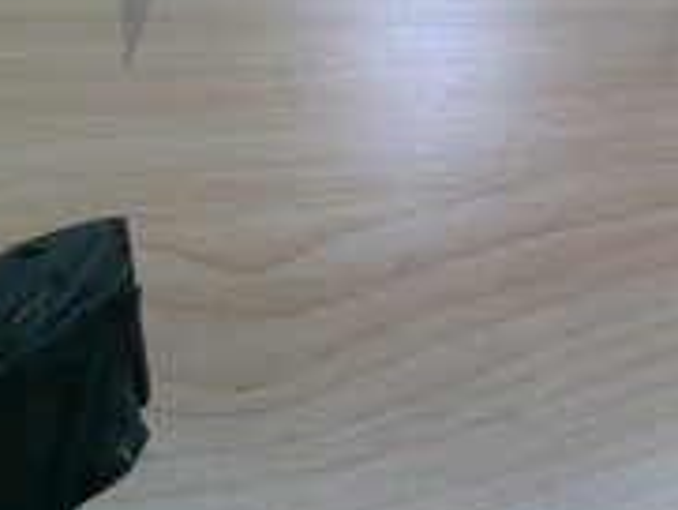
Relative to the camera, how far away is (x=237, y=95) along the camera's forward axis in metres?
0.190

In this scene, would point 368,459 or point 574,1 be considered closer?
point 368,459

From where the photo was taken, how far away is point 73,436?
0.256 ft

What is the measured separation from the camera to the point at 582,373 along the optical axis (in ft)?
0.463

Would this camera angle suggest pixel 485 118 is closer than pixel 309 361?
No

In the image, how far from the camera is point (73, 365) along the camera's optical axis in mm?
77

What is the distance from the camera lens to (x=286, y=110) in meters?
0.187

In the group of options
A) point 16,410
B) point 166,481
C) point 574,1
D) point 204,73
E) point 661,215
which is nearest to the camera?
point 16,410

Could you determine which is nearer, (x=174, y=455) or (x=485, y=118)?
(x=174, y=455)

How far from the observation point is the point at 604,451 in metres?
0.131

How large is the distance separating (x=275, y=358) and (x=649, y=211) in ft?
0.282

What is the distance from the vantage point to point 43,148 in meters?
0.176

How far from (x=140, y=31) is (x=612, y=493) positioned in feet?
0.497

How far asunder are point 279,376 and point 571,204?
0.240 feet

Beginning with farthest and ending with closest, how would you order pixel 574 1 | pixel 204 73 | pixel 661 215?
pixel 574 1
pixel 204 73
pixel 661 215

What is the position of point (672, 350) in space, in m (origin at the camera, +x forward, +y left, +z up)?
(0.144, -0.062, -0.018)

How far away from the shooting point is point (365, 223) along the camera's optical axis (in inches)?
6.47

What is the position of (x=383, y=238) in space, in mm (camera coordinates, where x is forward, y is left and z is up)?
(162, -9, 3)

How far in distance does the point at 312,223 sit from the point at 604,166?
0.068m

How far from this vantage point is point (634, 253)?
0.527 ft

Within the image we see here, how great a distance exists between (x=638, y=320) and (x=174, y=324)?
0.085m

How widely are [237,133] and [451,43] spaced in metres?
0.063

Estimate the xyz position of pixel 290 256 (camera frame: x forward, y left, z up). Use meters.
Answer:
(0.158, 0.009, 0.000)
